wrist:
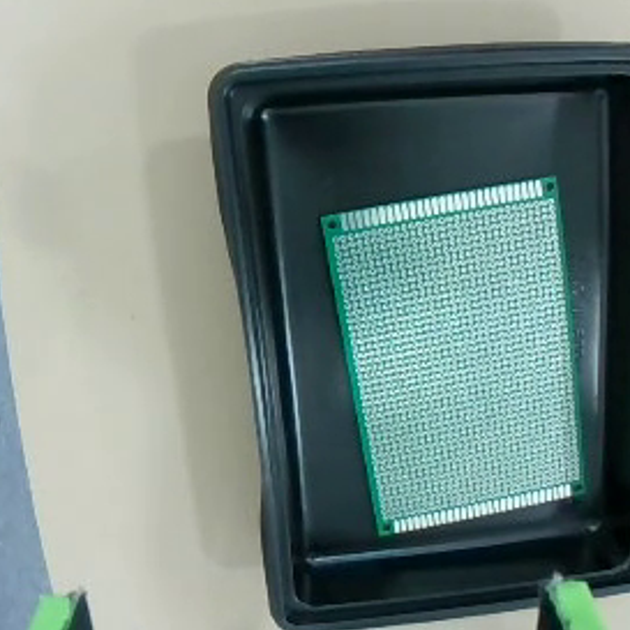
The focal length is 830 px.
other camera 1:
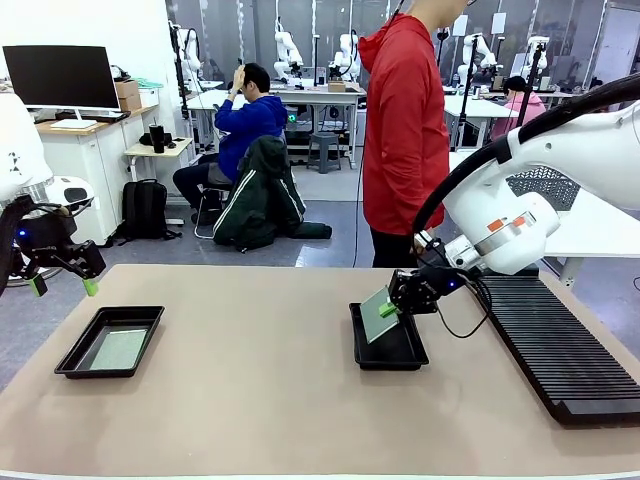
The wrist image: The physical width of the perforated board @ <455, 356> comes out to 8.0 centimetres.
